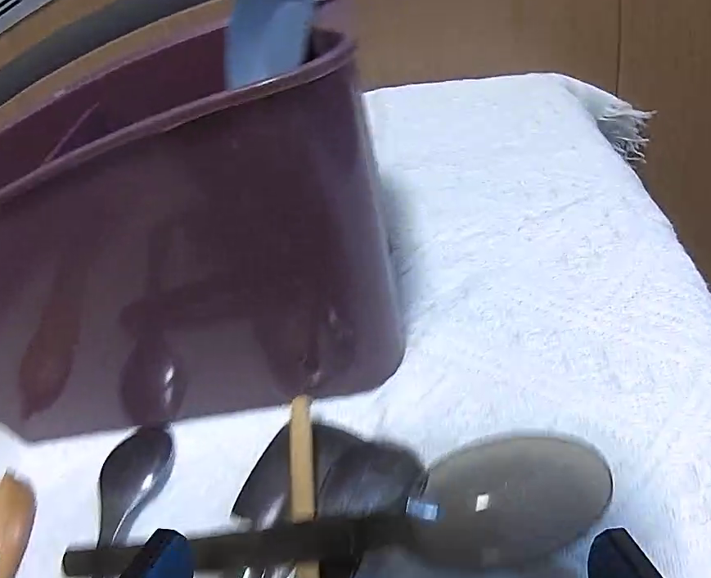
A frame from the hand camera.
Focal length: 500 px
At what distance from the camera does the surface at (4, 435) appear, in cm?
18.8 cm

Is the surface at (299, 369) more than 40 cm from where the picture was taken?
nope

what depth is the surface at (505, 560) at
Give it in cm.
10.5 cm

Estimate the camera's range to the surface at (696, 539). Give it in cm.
10.2 cm

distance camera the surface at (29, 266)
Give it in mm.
112 mm

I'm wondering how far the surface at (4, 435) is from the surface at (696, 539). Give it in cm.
27.5 cm

